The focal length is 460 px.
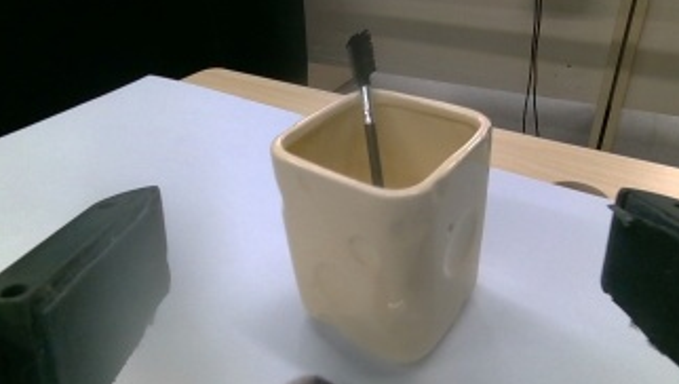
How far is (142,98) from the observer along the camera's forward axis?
1.845 feet

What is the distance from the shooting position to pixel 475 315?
9.96 inches

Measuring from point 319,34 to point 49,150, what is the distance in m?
1.433

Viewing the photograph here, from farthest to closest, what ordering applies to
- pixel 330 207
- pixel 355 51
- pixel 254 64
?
pixel 254 64, pixel 355 51, pixel 330 207

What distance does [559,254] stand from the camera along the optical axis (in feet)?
0.930

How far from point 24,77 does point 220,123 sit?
31.85 inches

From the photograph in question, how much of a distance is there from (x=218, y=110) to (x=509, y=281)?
1.191 feet

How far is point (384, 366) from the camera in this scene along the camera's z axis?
0.232 m

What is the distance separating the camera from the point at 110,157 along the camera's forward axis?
44.3 centimetres

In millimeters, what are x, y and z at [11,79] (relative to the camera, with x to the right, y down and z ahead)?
(-718, -248, 993)

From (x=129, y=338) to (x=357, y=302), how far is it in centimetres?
14.5

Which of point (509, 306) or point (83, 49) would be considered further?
point (83, 49)

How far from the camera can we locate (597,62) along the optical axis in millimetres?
1260

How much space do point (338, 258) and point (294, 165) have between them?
0.045 meters

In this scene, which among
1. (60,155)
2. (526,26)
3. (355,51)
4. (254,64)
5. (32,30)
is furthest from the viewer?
(254,64)

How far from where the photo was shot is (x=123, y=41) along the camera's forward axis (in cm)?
118.4

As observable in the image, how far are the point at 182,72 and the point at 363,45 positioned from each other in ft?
4.169

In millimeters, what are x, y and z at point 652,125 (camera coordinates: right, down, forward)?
(887, -188, 1275)

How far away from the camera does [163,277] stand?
86 mm

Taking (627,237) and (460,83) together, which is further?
(460,83)

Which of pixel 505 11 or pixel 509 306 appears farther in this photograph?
pixel 505 11

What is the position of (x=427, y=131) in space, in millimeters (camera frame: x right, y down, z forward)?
(45, -31, 234)

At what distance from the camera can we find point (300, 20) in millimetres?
1351
